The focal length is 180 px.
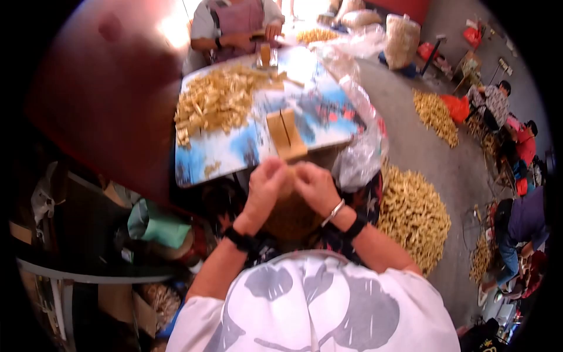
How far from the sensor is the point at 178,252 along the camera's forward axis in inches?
28.67

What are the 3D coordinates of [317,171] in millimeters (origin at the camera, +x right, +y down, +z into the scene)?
(71, -39, 350)

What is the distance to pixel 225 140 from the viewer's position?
1.604 ft

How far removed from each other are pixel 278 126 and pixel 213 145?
196 mm

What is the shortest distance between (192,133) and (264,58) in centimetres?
40.0

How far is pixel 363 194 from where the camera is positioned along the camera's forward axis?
1.541ft

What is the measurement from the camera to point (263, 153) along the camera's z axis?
1.541 ft

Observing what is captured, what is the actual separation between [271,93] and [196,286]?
1.921ft

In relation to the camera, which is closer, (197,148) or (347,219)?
(347,219)

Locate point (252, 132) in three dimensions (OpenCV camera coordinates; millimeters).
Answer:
(-83, -167, 493)

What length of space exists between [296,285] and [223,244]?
15.7 centimetres

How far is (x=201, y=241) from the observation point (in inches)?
30.69

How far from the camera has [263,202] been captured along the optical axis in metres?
0.330

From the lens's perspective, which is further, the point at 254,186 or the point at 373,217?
the point at 373,217

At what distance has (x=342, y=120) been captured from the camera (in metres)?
0.499

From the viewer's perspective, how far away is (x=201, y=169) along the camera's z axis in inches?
18.25

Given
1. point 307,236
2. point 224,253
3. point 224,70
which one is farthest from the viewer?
point 307,236

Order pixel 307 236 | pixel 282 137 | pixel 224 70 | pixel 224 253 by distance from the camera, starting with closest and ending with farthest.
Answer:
pixel 224 253 < pixel 282 137 < pixel 224 70 < pixel 307 236

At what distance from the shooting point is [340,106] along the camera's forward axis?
1.690 feet

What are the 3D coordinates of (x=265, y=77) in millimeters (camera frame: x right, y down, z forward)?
(-57, -410, 554)

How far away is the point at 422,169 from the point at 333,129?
2.975ft

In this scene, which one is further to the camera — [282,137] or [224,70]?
[224,70]

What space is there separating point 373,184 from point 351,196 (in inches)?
2.93
